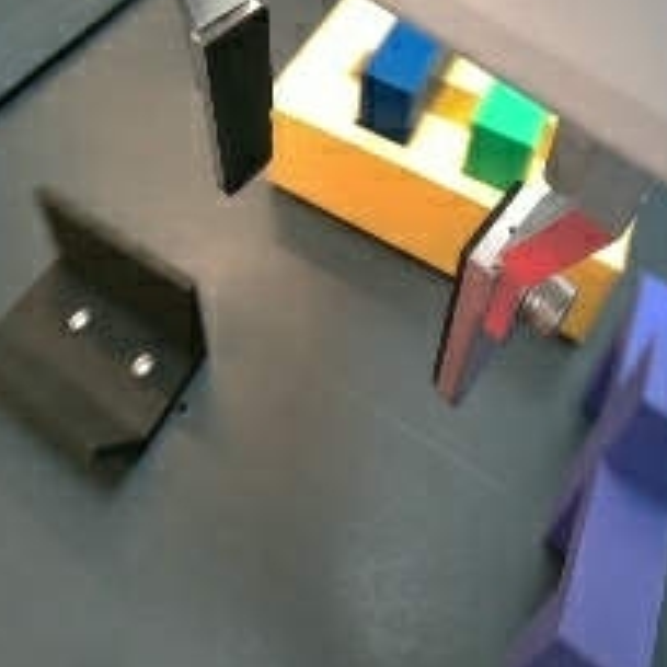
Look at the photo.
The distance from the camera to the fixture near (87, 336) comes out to 12.0 in.
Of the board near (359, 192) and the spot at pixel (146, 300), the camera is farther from the board near (359, 192).
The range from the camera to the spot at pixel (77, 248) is 12.2 in.
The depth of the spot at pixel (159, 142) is 15.9 in.
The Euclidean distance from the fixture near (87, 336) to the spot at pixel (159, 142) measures 6.0 in.
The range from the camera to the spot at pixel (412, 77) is 12.5 in.
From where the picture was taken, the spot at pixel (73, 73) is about 17.5 in away.
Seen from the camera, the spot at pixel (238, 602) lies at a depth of 9.6 in.
